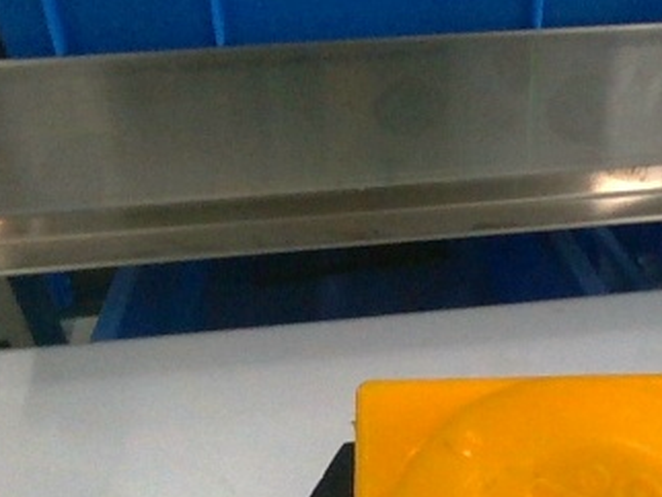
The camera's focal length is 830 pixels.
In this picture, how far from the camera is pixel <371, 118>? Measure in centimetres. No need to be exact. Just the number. 36
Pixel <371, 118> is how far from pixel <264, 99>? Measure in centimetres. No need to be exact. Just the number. 5
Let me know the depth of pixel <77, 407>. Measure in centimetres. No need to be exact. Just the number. 44
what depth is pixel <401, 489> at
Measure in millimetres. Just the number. 68
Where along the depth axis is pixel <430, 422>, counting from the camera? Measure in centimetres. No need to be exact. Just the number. 7
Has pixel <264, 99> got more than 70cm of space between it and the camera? nope
